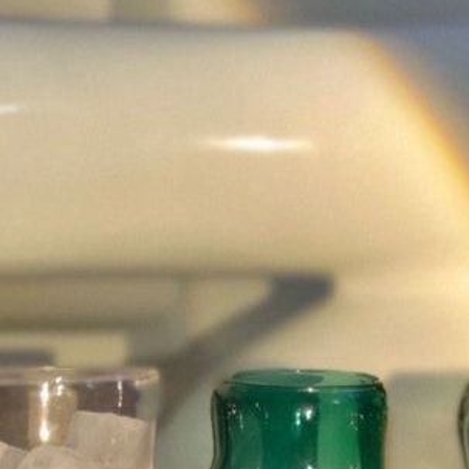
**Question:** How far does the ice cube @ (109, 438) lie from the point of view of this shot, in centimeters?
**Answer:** The camera is 71.2 cm from the ice cube @ (109, 438).

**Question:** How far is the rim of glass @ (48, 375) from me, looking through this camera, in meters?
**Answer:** Depth: 0.718 m.

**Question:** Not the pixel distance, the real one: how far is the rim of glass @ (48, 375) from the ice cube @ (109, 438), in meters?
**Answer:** Best guess: 0.032 m.

